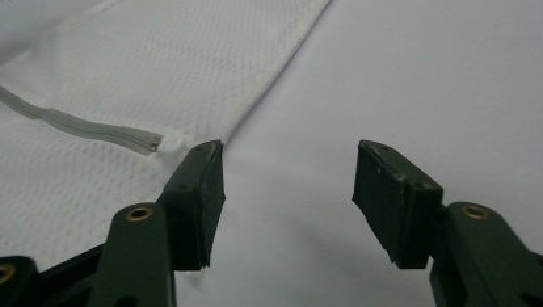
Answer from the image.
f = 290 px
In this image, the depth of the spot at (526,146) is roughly 0.146 meters.
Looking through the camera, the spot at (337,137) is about 0.169 meters away.
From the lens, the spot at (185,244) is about 0.073 meters away.
